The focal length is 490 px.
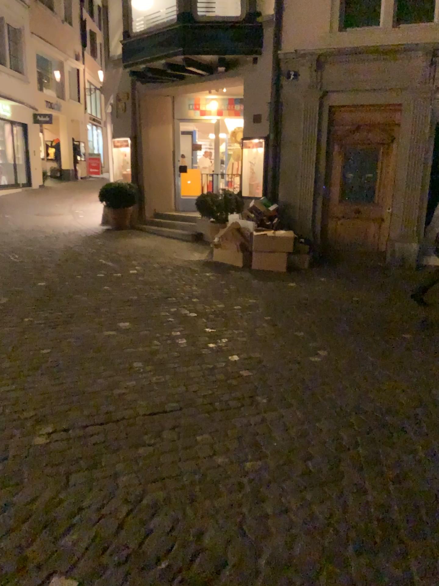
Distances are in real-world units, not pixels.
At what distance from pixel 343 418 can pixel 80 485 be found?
4.92 feet

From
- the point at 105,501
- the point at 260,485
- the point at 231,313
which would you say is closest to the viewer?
the point at 105,501

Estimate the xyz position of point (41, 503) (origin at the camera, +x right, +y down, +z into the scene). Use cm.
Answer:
(-75, 91, 205)

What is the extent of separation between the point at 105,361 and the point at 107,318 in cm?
104

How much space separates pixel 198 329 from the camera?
432 centimetres

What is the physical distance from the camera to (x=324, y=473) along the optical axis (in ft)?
7.53

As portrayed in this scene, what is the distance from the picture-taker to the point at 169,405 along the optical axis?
2.94 metres

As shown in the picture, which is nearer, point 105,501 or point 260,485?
point 105,501

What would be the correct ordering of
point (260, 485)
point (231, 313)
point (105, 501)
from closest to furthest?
point (105, 501) → point (260, 485) → point (231, 313)

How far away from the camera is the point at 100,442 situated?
2510mm

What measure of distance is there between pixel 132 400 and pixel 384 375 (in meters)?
1.80

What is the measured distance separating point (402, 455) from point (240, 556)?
1.10m

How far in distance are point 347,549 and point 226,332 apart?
2556 millimetres

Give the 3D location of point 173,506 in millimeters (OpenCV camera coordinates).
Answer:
(-189, 924, 2053)

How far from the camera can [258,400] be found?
3.04m

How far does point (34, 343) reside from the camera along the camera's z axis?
3869mm

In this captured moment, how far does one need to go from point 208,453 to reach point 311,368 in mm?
1359

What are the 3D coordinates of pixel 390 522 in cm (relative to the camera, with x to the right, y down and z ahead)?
(71, 97, 201)

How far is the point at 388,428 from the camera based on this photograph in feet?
8.98

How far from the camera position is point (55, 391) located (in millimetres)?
3062

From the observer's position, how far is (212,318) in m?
4.67
